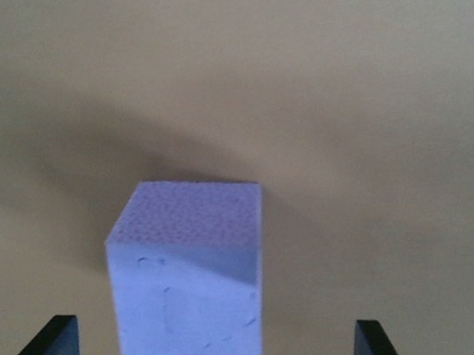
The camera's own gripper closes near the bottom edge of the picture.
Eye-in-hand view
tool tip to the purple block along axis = 0.5 inches
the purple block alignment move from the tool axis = Left: 0.5 inches, up: 1.3 inches
